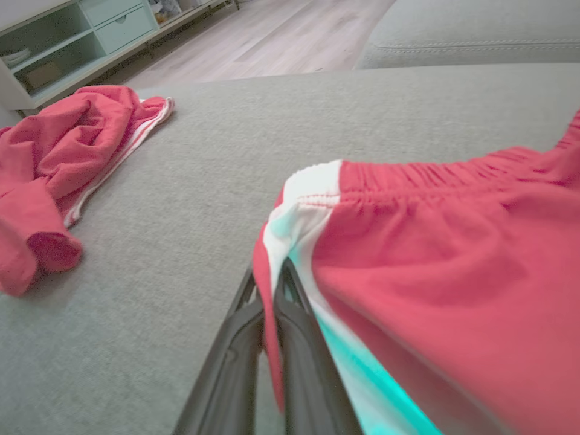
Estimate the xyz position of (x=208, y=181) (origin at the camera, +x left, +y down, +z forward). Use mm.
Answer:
(56, -25, 203)

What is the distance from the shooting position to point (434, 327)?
0.098 m

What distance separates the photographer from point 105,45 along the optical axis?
67.77 inches

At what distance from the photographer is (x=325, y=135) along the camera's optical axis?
21.1cm

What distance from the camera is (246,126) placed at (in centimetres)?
25.1

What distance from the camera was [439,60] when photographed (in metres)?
0.420

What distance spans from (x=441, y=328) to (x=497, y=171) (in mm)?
84

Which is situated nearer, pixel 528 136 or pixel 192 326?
pixel 192 326

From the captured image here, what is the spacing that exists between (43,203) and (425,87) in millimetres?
286

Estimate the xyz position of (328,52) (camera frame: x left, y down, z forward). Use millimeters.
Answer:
(-174, -749, 1425)

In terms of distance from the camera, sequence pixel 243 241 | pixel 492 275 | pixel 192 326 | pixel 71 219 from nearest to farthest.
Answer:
pixel 492 275, pixel 192 326, pixel 243 241, pixel 71 219

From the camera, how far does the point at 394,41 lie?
1.471ft

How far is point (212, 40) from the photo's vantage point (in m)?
2.115

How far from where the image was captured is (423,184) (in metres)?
0.137

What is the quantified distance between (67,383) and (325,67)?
54.99 inches

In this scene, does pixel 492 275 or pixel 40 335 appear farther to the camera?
pixel 40 335

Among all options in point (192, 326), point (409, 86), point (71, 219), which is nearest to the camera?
point (192, 326)

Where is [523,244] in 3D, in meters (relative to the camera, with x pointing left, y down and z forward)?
(-0.087, 0.010, 0.115)

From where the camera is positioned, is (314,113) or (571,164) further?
(314,113)

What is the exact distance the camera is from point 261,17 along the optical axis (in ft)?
7.288

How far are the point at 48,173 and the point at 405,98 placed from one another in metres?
0.274

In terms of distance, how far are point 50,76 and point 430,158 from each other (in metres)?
2.207

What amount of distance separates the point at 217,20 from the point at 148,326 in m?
2.995
